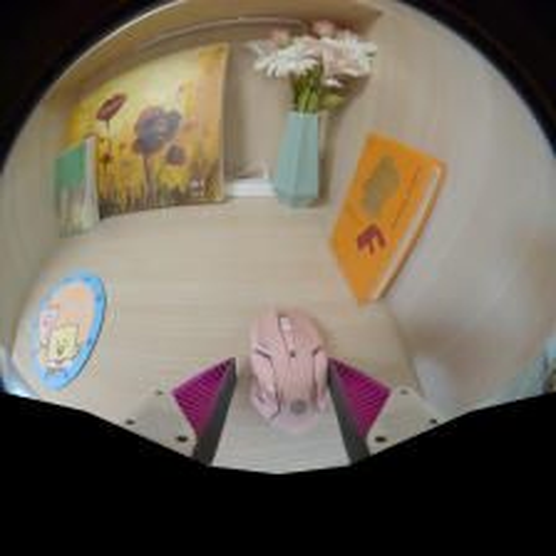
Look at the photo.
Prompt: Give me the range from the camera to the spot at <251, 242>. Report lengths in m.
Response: 0.341

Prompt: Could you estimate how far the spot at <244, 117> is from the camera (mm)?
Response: 394

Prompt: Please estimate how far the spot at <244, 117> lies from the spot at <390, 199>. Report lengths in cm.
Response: 40.0

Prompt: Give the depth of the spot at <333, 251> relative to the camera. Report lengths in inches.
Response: 12.8

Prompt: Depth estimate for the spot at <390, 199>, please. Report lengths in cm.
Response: 19.1

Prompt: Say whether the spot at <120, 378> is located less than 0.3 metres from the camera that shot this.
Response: yes

